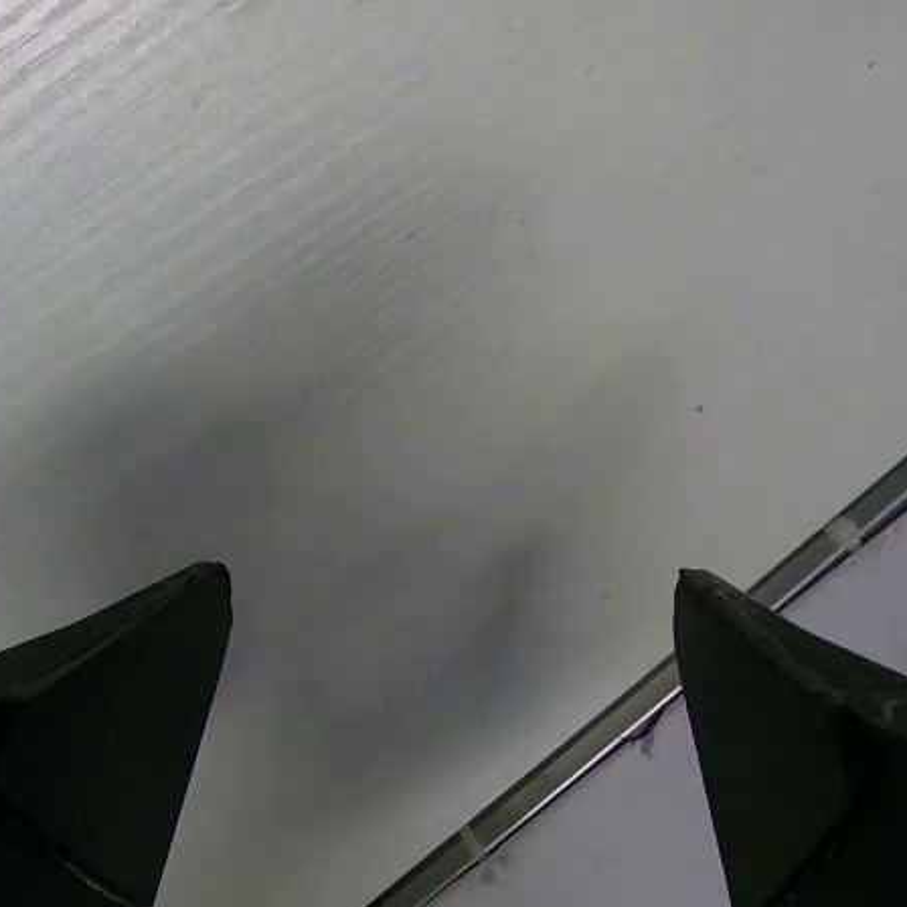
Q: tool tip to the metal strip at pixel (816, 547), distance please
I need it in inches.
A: about 6.3 inches
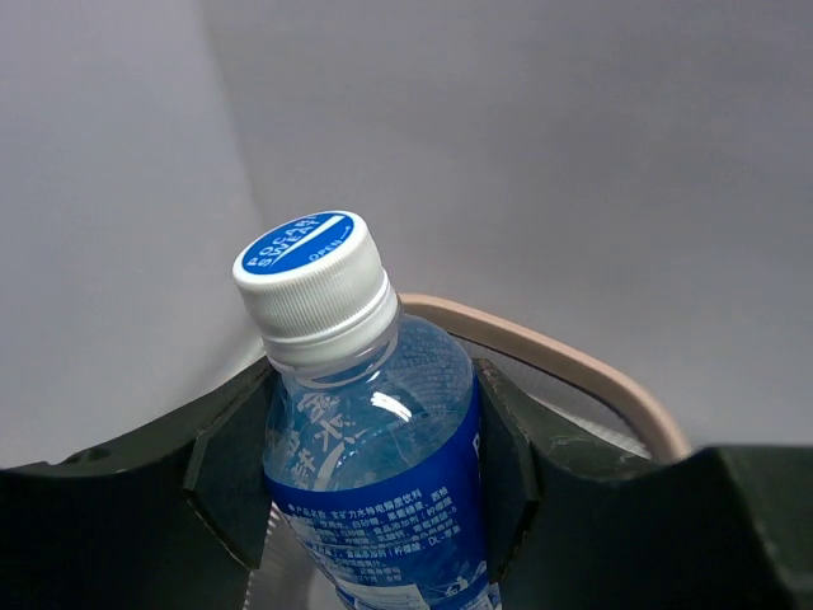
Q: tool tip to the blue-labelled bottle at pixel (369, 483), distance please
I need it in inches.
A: about 2.0 inches
